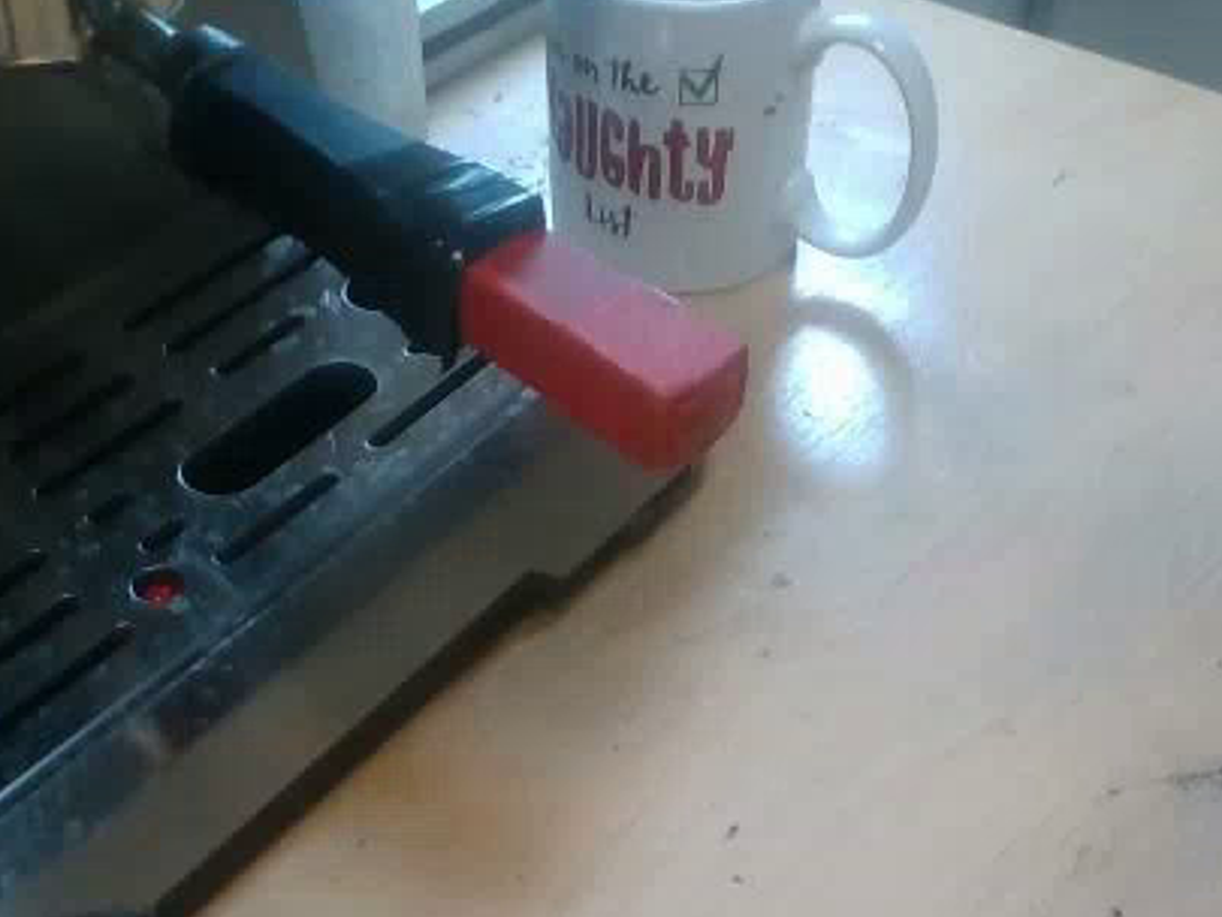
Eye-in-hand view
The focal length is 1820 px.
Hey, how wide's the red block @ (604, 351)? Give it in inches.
I'd estimate 1.0 in.
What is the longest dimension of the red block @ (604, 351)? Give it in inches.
I'd put the red block @ (604, 351) at 2.0 in.
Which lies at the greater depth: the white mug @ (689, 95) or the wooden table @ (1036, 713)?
The white mug.
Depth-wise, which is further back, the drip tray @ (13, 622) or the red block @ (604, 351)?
Probably the drip tray.
